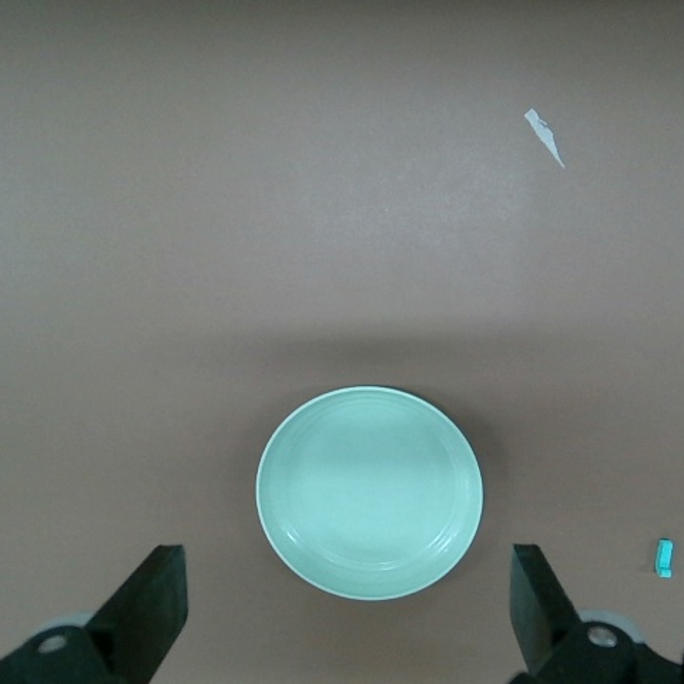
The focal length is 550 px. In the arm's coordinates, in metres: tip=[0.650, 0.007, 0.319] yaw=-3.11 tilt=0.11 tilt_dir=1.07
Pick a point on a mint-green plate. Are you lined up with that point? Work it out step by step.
Mint-green plate: at (369, 480)
Going straight down, the gripper lands at: (393, 351)
Error right in the picture ≈ -0.024 m
Error up in the picture ≈ -0.117 m
Picture right, in the arm's axes = (cos(yaw), sin(yaw)) = (cos(-3.11), sin(-3.11)) = (-1.000, -0.032)
Picture up, in the arm's axes = (-sin(yaw), cos(yaw)) = (0.032, -1.000)
Move = error right * picture right + error up * picture up = -0.024 * (-1.000, -0.032) + (-0.117) * (0.032, -1.000) = (0.020, 0.118) m
Target = tip + move = (0.650, 0.007) + (0.020, 0.118) = (0.670, 0.125) m
Distance to move = sqrt(0.020^2 + 0.118^2) = 0.120 m
Lined up (within 0.02 m)? 0.120 >= 0.02, so no
